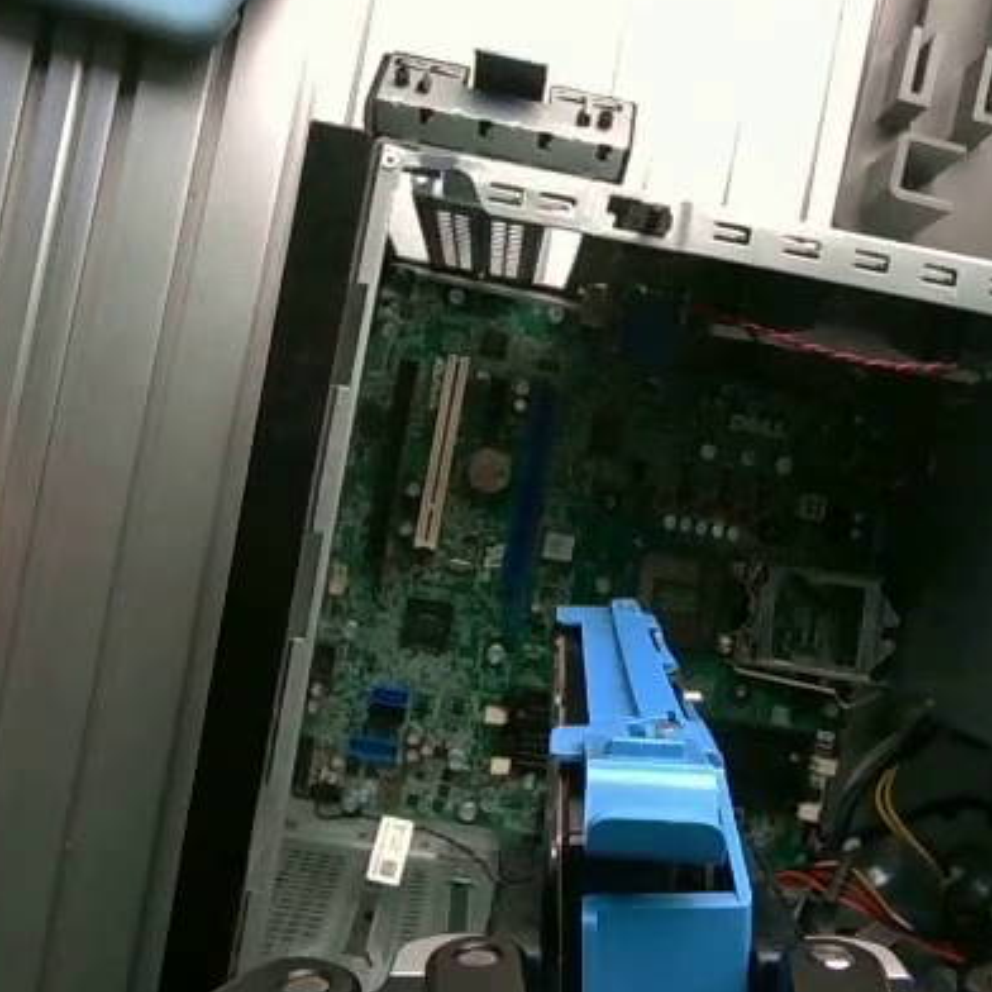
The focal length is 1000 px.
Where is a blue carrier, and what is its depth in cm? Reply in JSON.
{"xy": [651, 889], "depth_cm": 12.2}
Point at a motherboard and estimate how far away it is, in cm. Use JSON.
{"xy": [525, 563], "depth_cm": 44.9}
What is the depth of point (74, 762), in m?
0.455
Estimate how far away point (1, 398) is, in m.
0.452
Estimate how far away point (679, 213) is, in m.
0.301
